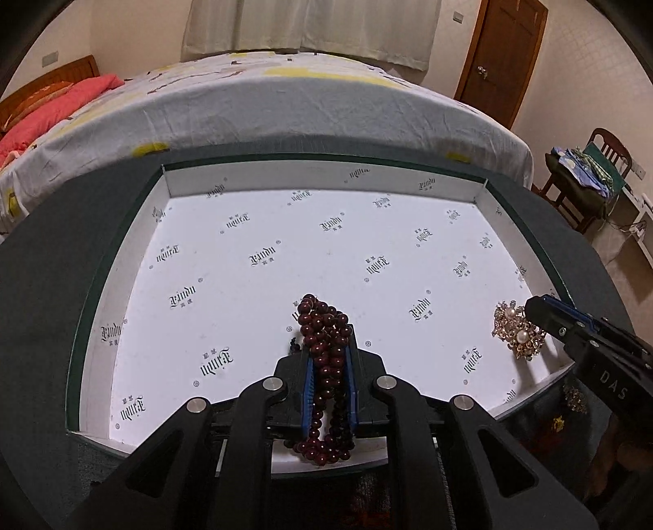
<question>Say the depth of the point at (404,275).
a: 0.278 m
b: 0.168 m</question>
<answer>b</answer>
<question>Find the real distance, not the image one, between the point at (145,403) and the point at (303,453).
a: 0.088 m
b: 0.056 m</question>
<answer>a</answer>
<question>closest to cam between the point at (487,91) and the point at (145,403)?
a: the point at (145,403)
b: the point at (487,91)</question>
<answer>a</answer>
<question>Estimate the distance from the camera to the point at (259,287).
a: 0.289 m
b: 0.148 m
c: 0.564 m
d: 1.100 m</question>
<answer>b</answer>
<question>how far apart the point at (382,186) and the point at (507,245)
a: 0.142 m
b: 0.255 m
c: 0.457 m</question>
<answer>a</answer>
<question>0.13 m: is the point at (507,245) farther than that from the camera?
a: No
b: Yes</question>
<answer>b</answer>
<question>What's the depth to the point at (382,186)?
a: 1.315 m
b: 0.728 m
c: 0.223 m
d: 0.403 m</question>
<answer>c</answer>
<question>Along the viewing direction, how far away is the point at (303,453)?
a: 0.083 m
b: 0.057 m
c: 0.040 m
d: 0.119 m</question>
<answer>a</answer>
